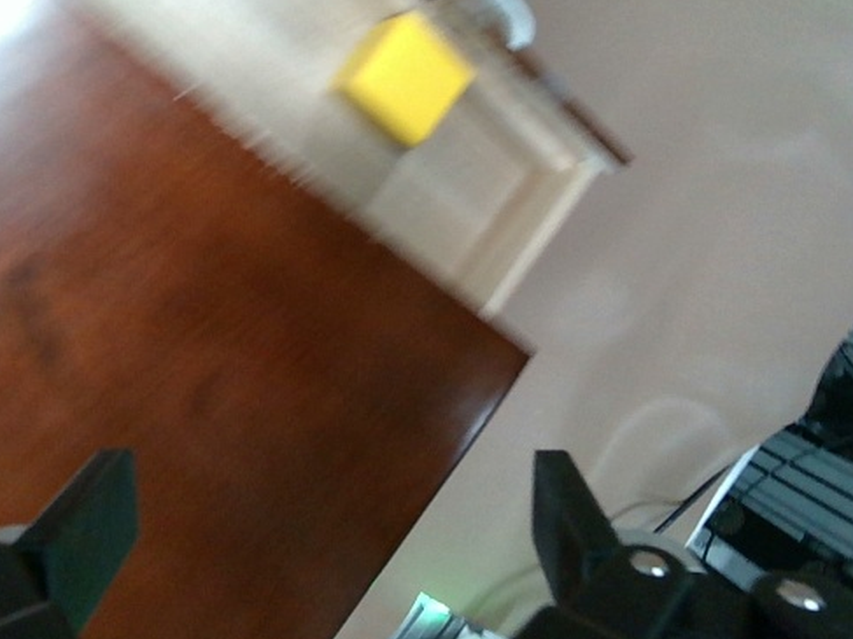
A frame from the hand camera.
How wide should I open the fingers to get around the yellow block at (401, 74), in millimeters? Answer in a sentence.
The estimated width of the yellow block at (401, 74) is 61 mm.
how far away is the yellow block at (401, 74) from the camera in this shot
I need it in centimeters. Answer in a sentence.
The camera sees the yellow block at (401, 74) at a depth of 36.7 cm.
